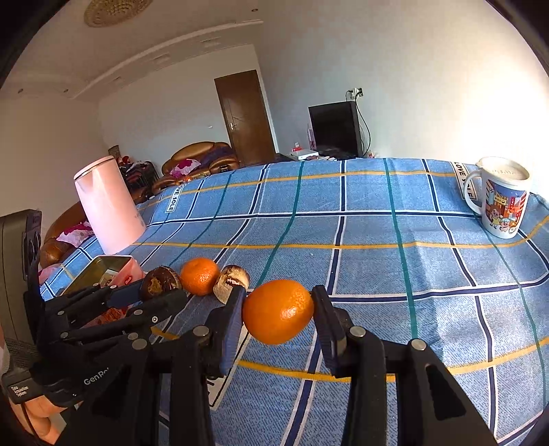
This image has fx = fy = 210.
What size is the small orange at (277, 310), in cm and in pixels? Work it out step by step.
True size ≈ 3.2 cm
Opposite edges: (255, 288), (299, 332)
Size in the image = √((299 - 255)² + (332 - 288)²) = 62 px
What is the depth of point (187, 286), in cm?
21.7
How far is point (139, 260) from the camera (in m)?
0.332
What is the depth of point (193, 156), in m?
3.406
